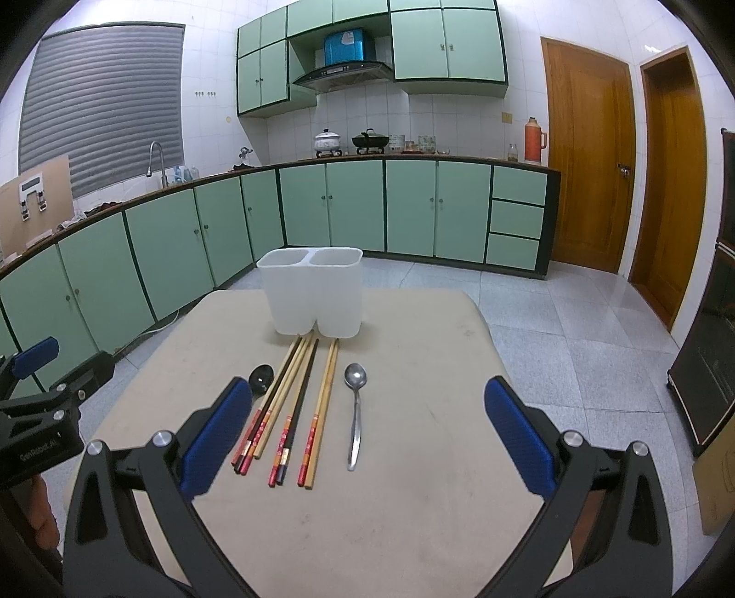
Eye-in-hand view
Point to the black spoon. (261, 378)
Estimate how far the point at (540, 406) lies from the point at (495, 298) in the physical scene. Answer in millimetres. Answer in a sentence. I get 829 mm.
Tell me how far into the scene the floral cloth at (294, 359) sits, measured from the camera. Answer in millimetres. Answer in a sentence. I can't spot any floral cloth.
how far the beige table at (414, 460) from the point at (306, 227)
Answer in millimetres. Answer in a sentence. The distance is about 2247 mm.
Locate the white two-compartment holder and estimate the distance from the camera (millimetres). (313, 292), 400 mm
